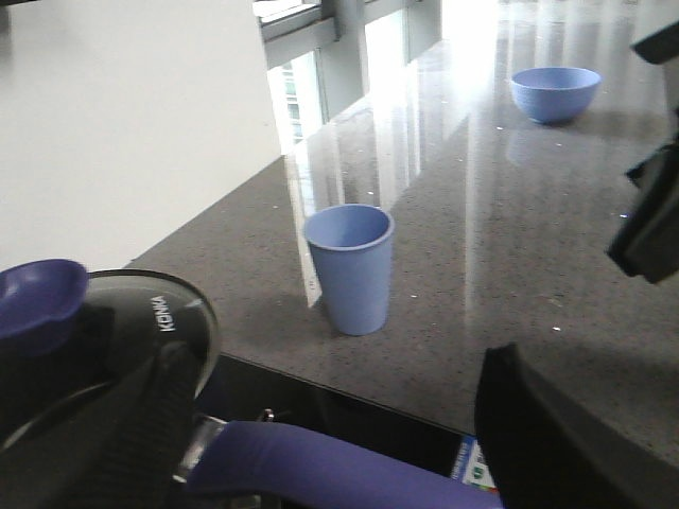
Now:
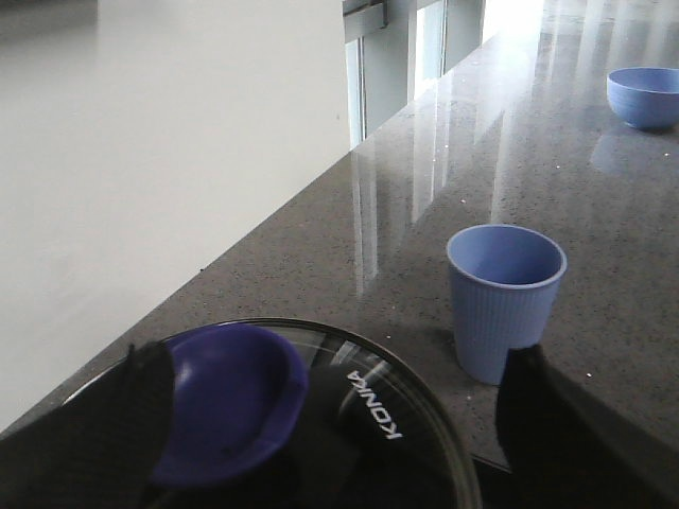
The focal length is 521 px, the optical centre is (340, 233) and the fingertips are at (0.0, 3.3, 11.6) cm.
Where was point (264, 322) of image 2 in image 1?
[114, 272]
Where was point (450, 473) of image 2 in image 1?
[207, 351]
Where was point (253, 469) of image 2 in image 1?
[30, 332]
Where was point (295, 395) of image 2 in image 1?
[78, 294]
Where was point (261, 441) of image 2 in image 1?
[41, 318]
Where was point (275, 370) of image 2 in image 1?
[70, 284]
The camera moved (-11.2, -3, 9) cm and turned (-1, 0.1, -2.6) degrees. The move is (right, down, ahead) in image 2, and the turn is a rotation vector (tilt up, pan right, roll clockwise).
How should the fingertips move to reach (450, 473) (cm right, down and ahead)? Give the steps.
Match in image 1: (207, 351)
Lens distortion: small
With the camera's turn undone = (207, 351) rotated by (1, -0.1, 2.6) degrees = (202, 335)
Disparity in x = 202 - 450 = -248 px
Pixels from centre = 202 - 340 = -138 px
Depth = (focal length * move right - pixels from centre * move ahead) / disparity = (521 * (-11.2) - (-138) * 9) / (-248) = (-5835.2 - (-1242)) / (-248) = -4593.2 / (-248) = 18.5 cm
Right of the camera = (x - centre x) * depth / focal length = (450 - 340) * 18.5 / 521 = 3.9 cm
Down from the camera = (y - centre y) * depth / focal length = (473 - 233) * 18.5 / 521 = 8.5 cm
From the fingertips = (right, down, depth) - fingertips = (3.9, 8.5, 18.5) - (0.0, 3.3, 11.6) = (3.9, 5.2, 6.9) cm
Would closing now pinch that exact spot? no
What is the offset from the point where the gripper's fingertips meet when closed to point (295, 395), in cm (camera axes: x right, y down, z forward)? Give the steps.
Match in image 1: (78, 294)
Lens distortion: small
With the camera's turn undone = (78, 294) rotated by (1, -0.1, 2.6) degrees = (75, 273)
Disparity in x = 75 - 295 = -220 px
Pixels from centre = 75 - 340 = -265 px
Depth = (focal length * move right - pixels from centre * move ahead) / disparity = (521 * (-11.2) - (-265) * 9) / (-220) = (-5835.2 - (-2385)) / (-220) = -3450.2 / (-220) = 15.7 cm
Right of the camera = (x - centre x) * depth / focal length = (295 - 340) * 15.7 / 521 = -1.4 cm
Down from the camera = (y - centre y) * depth / focal length = (395 - 233) * 15.7 / 521 = 4.9 cm
From the fingertips = (right, down, depth) - fingertips = (-1.4, 4.9, 15.7) - (0.0, 3.3, 11.6) = (-1.4, 1.6, 4.1) cm
Would closing now pinch that exact spot? no
